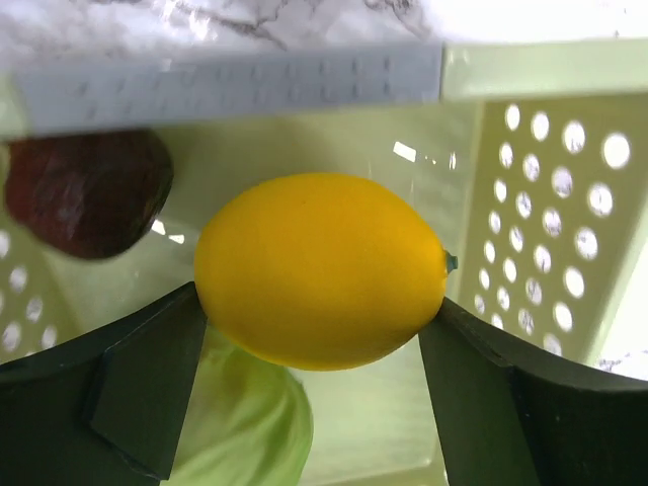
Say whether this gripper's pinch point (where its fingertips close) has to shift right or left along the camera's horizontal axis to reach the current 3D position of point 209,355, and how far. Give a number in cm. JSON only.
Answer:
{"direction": "left", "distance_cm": 3.8}

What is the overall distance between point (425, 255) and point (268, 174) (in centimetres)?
7.9

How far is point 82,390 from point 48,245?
0.069 meters

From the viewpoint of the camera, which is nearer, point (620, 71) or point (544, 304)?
point (620, 71)

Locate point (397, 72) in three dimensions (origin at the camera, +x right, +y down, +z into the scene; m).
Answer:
(0.014, -0.035, 0.078)

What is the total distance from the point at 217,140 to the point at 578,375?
138mm

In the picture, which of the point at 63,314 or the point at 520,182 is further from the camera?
the point at 63,314

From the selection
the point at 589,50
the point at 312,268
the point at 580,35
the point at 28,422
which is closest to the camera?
the point at 28,422

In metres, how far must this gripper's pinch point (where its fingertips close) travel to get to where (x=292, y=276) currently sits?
0.040

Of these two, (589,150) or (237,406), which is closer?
(589,150)

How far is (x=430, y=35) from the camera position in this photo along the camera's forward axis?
0.153 m

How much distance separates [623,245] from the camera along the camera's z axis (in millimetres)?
114

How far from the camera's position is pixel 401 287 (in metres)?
0.112

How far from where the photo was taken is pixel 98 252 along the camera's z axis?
0.418 ft

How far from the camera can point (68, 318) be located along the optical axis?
0.177 metres

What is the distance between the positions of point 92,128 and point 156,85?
0.015 m

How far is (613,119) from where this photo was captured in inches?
4.30

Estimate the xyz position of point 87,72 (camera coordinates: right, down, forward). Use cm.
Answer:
(-4.3, -3.1, 7.0)

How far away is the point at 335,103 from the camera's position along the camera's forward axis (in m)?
0.079

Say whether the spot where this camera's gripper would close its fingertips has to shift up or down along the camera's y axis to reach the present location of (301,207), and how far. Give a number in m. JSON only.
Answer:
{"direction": "up", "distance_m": 0.030}

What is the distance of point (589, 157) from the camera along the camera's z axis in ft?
0.389

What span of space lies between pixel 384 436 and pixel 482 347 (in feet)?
0.699

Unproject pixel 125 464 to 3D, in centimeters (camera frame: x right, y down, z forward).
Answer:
(-4.6, 4.9, 8.9)

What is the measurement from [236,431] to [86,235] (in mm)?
82

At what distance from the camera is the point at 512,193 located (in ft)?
0.516

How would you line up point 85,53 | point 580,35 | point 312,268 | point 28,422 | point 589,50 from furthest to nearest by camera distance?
point 580,35 → point 85,53 → point 312,268 → point 589,50 → point 28,422

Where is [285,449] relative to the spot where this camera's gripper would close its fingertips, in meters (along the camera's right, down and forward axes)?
(-0.010, 0.059, 0.002)
